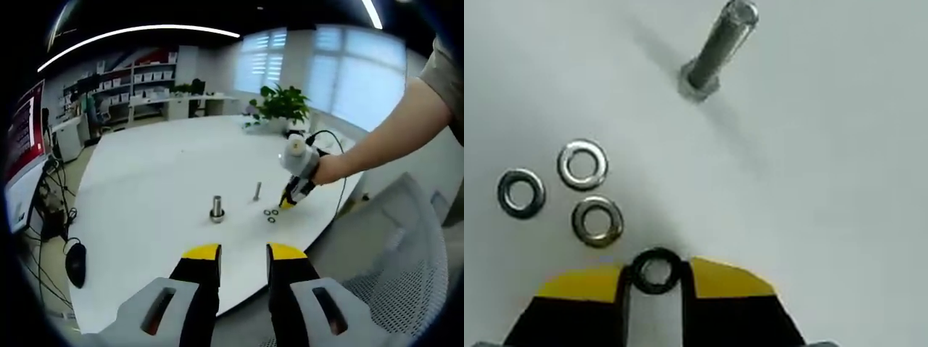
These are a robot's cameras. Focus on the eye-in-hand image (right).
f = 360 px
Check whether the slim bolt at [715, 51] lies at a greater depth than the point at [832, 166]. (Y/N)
N
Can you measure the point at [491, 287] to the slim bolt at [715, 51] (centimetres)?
12 cm
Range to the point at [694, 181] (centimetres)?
14 cm
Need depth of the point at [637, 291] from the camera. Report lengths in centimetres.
13 cm
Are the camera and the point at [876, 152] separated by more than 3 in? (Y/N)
Y
